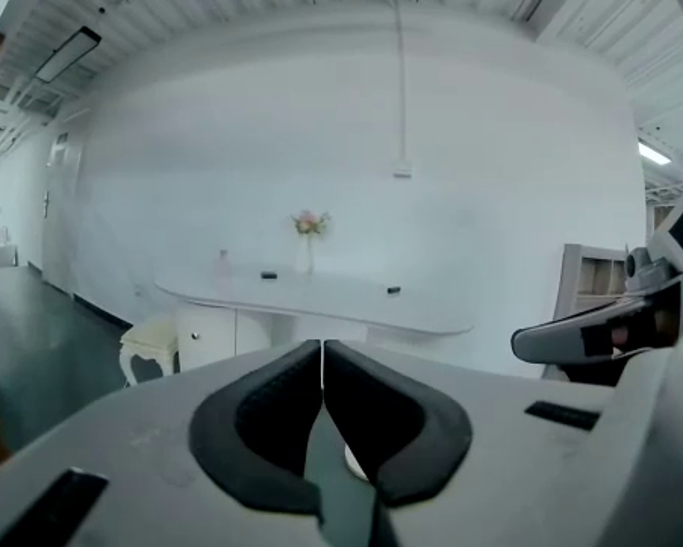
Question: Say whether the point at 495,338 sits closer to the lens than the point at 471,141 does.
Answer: no

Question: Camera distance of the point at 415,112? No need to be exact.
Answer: approx. 39 in

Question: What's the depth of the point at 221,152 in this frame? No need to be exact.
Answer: approx. 44 in

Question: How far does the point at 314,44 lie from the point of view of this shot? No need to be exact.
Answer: approx. 37 in

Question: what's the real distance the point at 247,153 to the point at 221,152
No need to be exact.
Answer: approx. 7 in

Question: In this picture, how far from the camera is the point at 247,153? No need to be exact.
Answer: approx. 44 in

